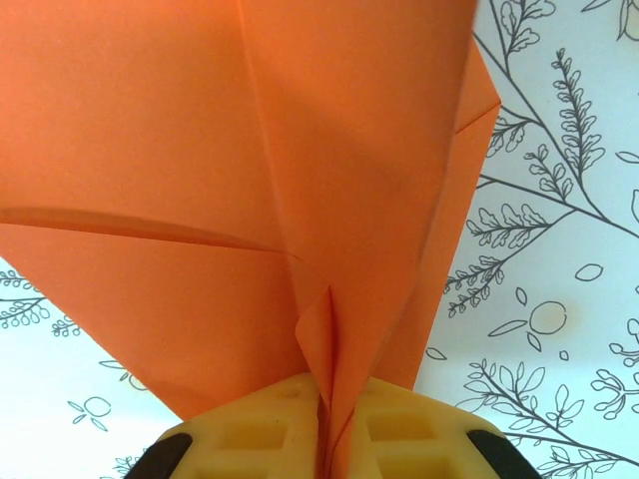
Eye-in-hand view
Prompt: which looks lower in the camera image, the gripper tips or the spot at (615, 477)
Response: The spot at (615, 477).

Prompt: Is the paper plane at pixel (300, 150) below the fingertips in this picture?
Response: No.

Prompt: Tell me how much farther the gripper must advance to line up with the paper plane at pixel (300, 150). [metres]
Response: 0.007 m.

